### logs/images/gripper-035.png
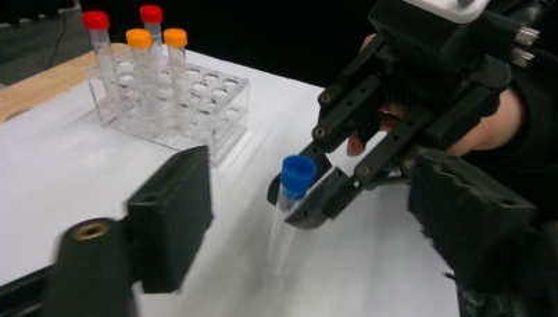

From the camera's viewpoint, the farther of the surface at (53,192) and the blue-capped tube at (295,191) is the surface at (53,192).
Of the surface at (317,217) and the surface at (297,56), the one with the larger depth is the surface at (297,56).
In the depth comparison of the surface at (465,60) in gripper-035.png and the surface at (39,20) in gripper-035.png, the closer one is the surface at (465,60) in gripper-035.png.
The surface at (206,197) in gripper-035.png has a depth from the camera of 9 centimeters.
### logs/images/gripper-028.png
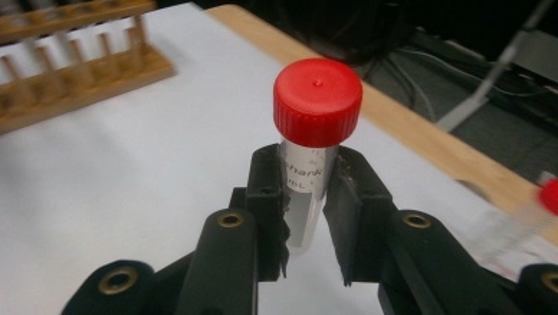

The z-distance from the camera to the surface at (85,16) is 34 centimeters.
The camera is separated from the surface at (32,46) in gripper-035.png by 172 centimeters.
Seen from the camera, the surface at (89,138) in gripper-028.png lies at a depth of 33 centimeters.
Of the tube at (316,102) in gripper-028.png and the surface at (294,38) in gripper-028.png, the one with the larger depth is the surface at (294,38) in gripper-028.png.
